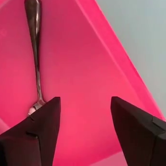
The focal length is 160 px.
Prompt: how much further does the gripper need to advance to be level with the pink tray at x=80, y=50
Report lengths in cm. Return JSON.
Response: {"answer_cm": 7.2}

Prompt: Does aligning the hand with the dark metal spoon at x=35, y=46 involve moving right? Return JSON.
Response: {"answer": false}

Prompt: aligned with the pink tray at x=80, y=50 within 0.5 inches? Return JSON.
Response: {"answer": false}

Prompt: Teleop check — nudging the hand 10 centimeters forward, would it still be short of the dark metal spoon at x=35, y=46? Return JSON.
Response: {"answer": false}

